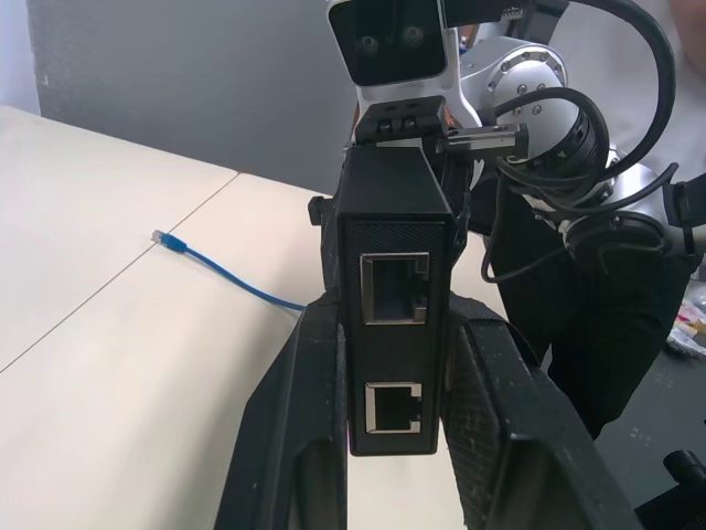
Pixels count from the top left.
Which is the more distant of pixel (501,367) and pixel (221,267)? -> I'd go with pixel (221,267).
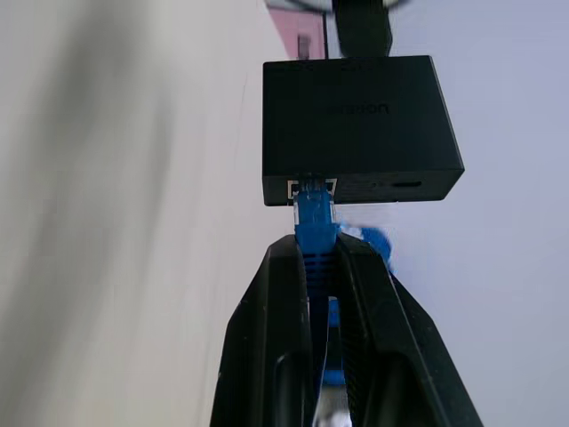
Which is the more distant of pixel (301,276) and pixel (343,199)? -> I'd go with pixel (343,199).
